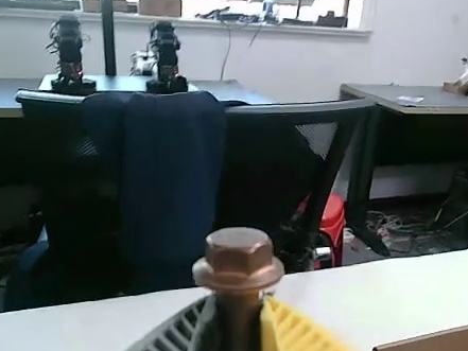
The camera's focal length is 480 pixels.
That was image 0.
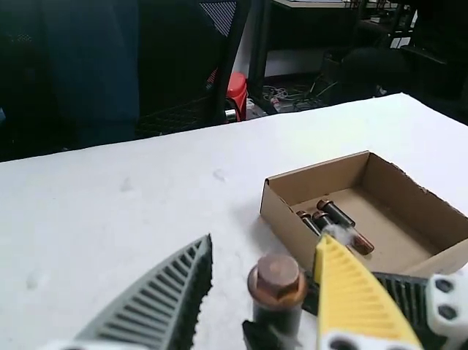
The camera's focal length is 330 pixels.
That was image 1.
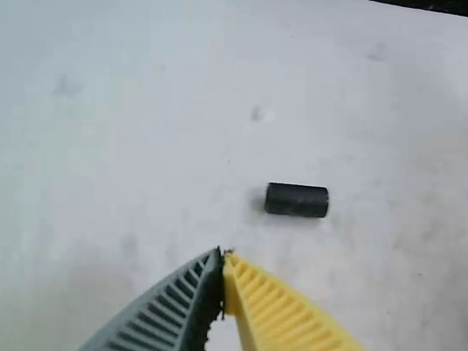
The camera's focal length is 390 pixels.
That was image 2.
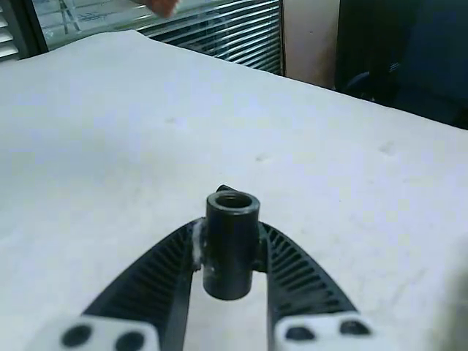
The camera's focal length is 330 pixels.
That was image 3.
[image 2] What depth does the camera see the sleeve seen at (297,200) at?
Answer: The sleeve seen at (297,200) is at a depth of 0.23 m.
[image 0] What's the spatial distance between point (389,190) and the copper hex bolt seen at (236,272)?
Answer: Straight-line distance, point (389,190) to the copper hex bolt seen at (236,272): 2.69 m.
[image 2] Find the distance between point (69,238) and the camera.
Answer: The z-distance from the camera to point (69,238) is 0.22 m.
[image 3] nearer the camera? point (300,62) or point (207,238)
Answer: The nearer to the camera, of point (300,62) and point (207,238), is point (207,238).
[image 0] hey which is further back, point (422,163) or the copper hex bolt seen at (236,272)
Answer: Depth comparison of point (422,163) and the copper hex bolt seen at (236,272): the farther is point (422,163).
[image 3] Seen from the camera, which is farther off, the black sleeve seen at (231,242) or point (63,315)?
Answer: Comparing how far the black sleeve seen at (231,242) and point (63,315) are from the camera, the farther is point (63,315).
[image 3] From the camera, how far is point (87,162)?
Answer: The estimated depth of point (87,162) from the camera is 0.34 m.
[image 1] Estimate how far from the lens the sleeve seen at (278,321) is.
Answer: The image puts the sleeve seen at (278,321) at a depth of 0.12 m.
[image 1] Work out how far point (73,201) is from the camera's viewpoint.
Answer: Looking through the camera, point (73,201) is about 0.38 m away.
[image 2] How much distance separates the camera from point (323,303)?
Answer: Point (323,303) is at a depth of 0.20 m.
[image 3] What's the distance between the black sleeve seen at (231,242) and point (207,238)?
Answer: Taking depth into account, the black sleeve seen at (231,242) and point (207,238) are 0.01 m apart.
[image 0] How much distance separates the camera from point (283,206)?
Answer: Judging by eye, point (283,206) is 0.81 m from the camera.
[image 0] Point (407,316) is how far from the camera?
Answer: From where the picture was taken, point (407,316) is about 0.50 m away.
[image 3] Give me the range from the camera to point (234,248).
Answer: The depth of point (234,248) is 0.12 m.
